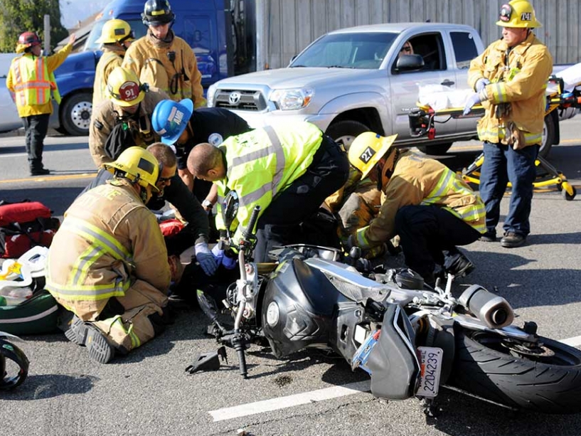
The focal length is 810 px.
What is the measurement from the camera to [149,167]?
5290mm

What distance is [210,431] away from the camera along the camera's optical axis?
3941 millimetres

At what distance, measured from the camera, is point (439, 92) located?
378 inches

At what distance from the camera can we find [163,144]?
5.70 metres

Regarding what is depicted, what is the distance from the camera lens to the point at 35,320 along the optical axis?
17.2 ft

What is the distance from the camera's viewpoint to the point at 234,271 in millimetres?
5649

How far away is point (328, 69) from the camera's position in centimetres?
1041

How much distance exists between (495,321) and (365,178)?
9.03ft

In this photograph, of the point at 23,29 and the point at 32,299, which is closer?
the point at 32,299

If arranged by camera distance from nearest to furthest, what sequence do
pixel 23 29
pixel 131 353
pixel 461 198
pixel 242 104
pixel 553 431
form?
pixel 553 431 < pixel 131 353 < pixel 461 198 < pixel 242 104 < pixel 23 29

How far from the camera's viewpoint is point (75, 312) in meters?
5.05

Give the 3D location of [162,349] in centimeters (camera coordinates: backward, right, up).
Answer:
(-507, -80, -83)

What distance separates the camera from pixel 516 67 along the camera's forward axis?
7.09 m

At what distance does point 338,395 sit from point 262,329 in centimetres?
56

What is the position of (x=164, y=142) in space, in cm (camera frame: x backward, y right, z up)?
(-620, -97, 58)

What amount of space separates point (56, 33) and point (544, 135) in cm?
3499

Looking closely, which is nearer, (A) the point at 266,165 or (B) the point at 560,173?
(A) the point at 266,165

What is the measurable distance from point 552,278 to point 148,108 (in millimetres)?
3583

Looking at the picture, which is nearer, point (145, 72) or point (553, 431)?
point (553, 431)

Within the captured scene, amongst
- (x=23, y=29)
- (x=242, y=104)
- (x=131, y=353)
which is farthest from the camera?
(x=23, y=29)

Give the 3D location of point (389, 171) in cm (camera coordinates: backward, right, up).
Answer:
(-616, 75, 36)

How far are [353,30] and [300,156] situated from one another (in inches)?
236

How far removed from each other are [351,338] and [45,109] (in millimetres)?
8830
